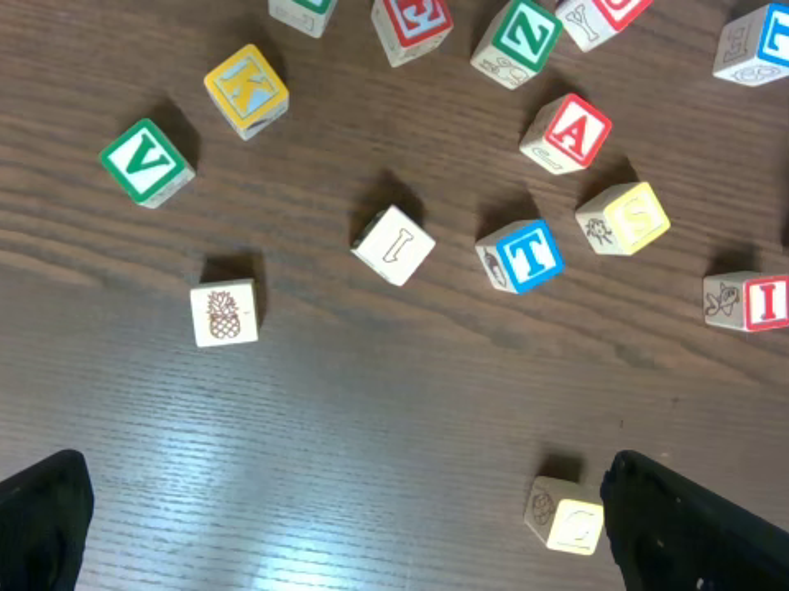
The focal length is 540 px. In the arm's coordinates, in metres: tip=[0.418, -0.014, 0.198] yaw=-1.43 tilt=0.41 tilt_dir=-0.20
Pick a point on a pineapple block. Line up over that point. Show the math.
Pineapple block: pixel (224, 301)
Spot straight below the gripper: (288, 331)
Offset right in the image ≈ -0.033 m
Offset up in the image ≈ 0.020 m
Image right, in the arm's axes = (cos(yaw), sin(yaw)) = (cos(-1.43), sin(-1.43)) = (0.140, -0.990)
Image up, in the arm's axes = (-sin(yaw), cos(yaw)) = (0.990, 0.140)
Move = offset right × image right + offset up × image up = -0.033 × (0.140, -0.990) + 0.020 × (0.990, 0.140) = (0.015, 0.035) m
Goal = tip + move = (0.418, -0.014) + (0.015, 0.035) = (0.433, 0.021) m
Distance to move = √(0.015² + 0.035²) = 0.038 m
Lined up before moving (within 0.02 m)? 0.038 ≥ 0.02, so no
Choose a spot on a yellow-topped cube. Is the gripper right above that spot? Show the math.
Yellow-topped cube: pixel (245, 84)
Spot straight below the gripper: (288, 331)
Offset right in the image ≈ -0.022 m
Offset up in the image ≈ 0.123 m
Image right, in the arm's axes = (cos(yaw), sin(yaw)) = (cos(-1.43), sin(-1.43)) = (0.140, -0.990)
Image up, in the arm's axes = (-sin(yaw), cos(yaw)) = (0.990, 0.140)
Move = offset right × image right + offset up × image up = -0.022 × (0.140, -0.990) + 0.123 × (0.990, 0.140) = (0.119, 0.039) m
Goal = tip + move = (0.418, -0.014) + (0.119, 0.039) = (0.537, 0.025) m
Distance to move = √(0.119² + 0.039²) = 0.125 m
Lined up (within 0.02 m)? 0.125 ≥ 0.02, so no
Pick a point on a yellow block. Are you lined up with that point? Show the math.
Yellow block: pixel (636, 215)
Spot straight below the gripper: (288, 331)
Offset right in the image ≈ 0.184 m
Offset up in the image ≈ 0.066 m
Image right, in the arm's axes = (cos(yaw), sin(yaw)) = (cos(-1.43), sin(-1.43)) = (0.140, -0.990)
Image up, in the arm's axes = (-sin(yaw), cos(yaw)) = (0.990, 0.140)
Move = offset right × image right + offset up × image up = 0.184 × (0.140, -0.990) + 0.066 × (0.990, 0.140) = (0.091, -0.173) m
Goal = tip + move = (0.418, -0.014) + (0.091, -0.173) = (0.509, -0.187) m
Distance to move = √(0.091² + (-0.173)²) = 0.195 m
Lined up (within 0.02 m)? 0.195 ≥ 0.02, so no
